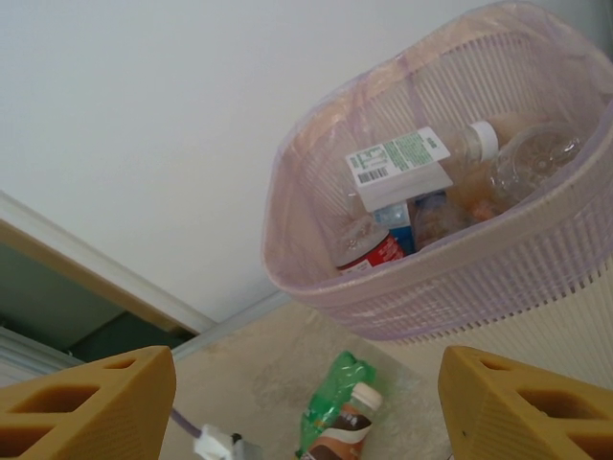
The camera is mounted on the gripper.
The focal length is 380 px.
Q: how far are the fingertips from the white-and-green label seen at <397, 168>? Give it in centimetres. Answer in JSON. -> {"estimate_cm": 29.9}
